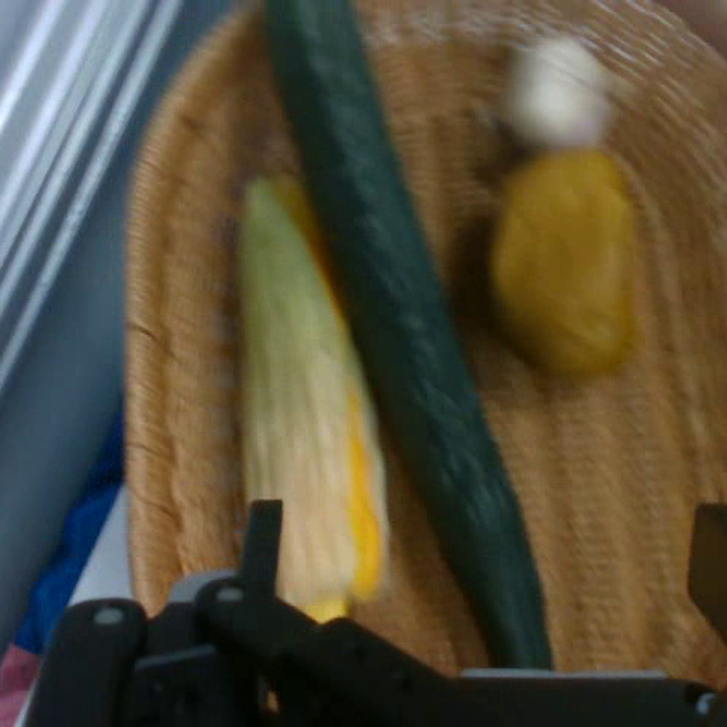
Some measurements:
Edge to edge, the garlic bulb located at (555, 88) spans 4.2 centimeters.
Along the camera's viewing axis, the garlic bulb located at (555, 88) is 37.5 centimeters out.
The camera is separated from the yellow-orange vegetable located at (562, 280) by 35.5 centimeters.
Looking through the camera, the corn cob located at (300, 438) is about 34.9 centimeters away.
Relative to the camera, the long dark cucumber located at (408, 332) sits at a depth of 34.0 centimeters.
